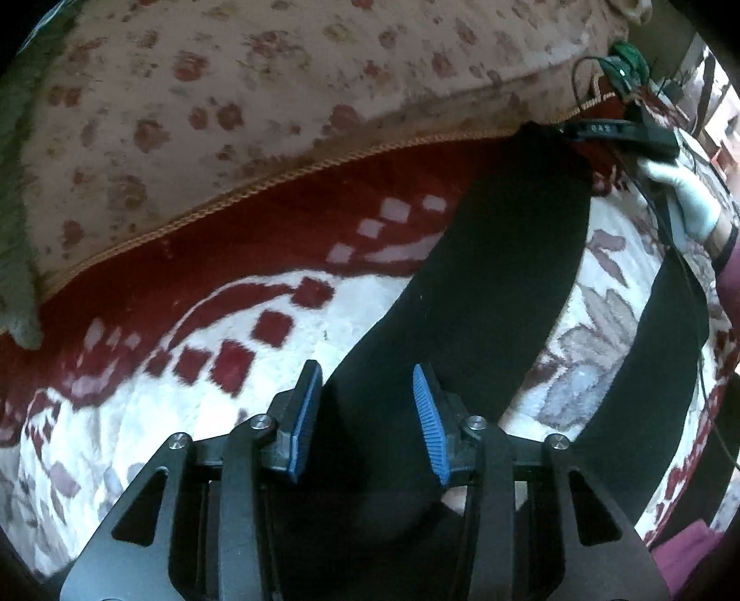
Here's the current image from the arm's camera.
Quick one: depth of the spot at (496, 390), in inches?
5.0

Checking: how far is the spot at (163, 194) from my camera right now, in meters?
0.177

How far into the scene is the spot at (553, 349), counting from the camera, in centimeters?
14.7

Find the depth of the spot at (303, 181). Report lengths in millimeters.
221

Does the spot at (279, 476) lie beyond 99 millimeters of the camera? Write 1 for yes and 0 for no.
0

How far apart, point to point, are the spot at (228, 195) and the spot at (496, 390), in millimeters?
238

